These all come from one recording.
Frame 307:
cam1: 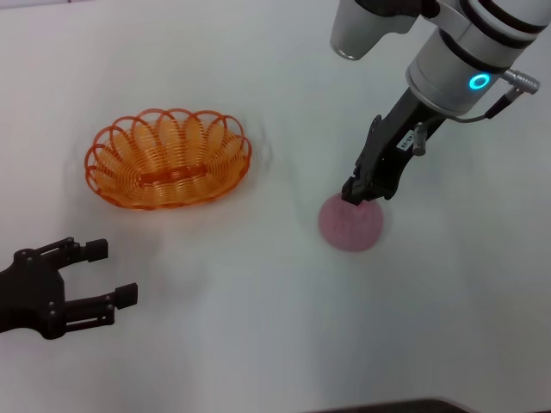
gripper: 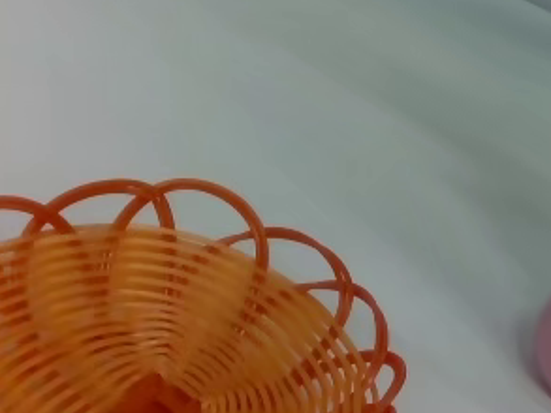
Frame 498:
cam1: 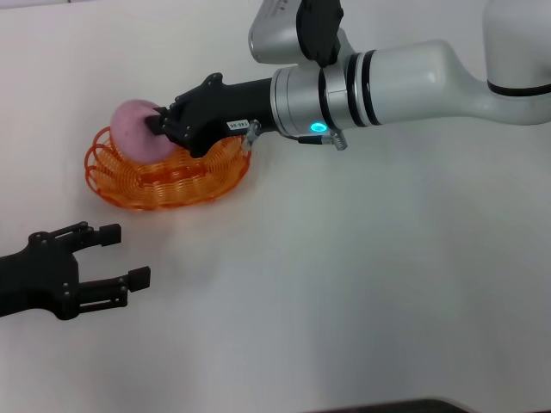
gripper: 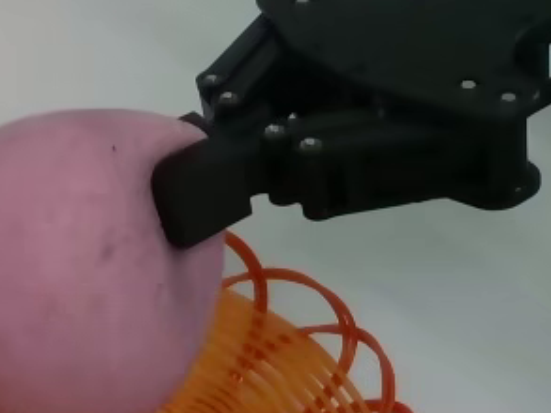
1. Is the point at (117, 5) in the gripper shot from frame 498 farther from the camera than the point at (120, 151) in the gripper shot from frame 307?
yes
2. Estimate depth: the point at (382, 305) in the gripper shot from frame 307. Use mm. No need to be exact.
413mm
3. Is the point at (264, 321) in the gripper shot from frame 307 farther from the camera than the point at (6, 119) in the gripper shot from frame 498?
no
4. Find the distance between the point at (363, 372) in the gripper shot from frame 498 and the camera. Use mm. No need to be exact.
383mm
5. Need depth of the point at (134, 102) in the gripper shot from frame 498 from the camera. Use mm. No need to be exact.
506mm
